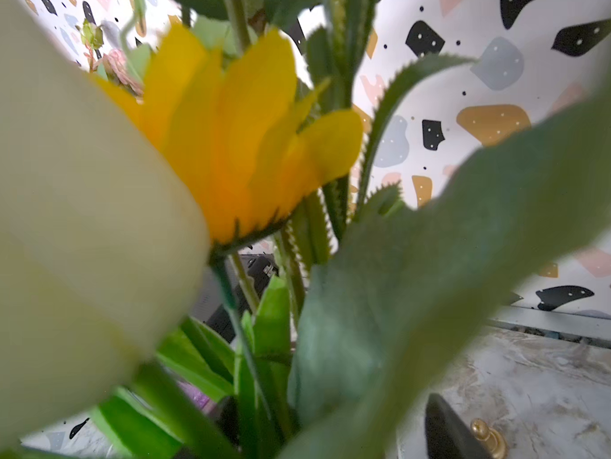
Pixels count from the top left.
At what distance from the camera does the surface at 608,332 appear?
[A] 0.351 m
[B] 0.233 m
[B] 0.233 m
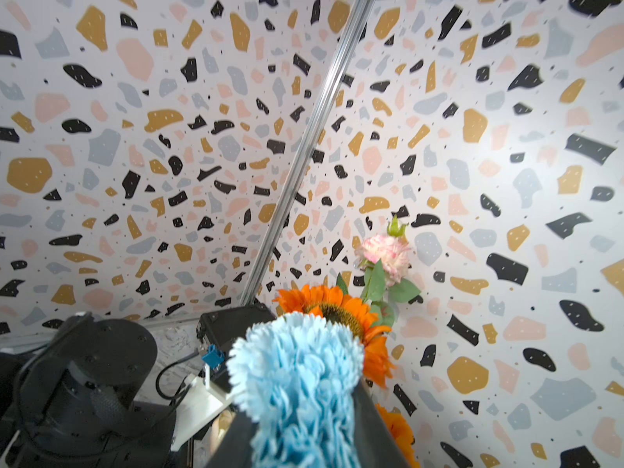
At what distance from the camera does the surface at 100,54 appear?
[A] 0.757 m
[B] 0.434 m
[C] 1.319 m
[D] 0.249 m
[B] 0.434 m
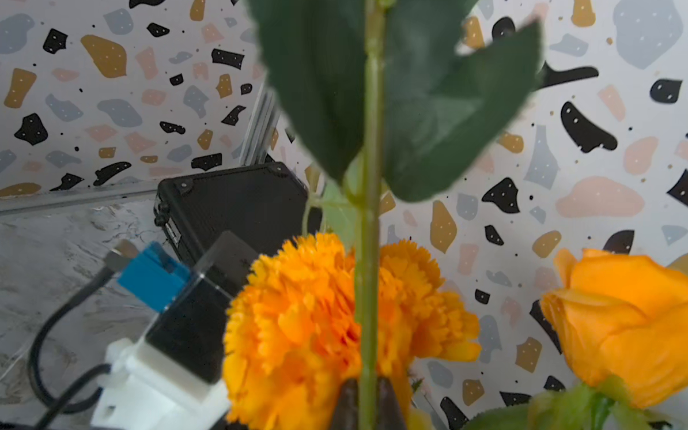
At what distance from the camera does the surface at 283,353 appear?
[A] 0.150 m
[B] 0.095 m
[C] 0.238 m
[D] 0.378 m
[B] 0.095 m
